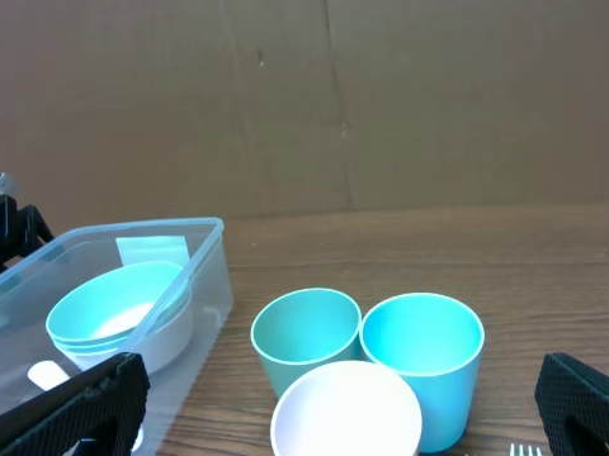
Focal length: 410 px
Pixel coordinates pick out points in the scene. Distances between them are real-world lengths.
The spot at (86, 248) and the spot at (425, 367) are 14.8 inches apart.
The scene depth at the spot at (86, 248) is 18.3 inches.
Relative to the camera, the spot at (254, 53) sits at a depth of 22.0 inches.
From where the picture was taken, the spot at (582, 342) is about 12.8 inches away.
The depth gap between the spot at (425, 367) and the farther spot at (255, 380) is 2.5 inches.
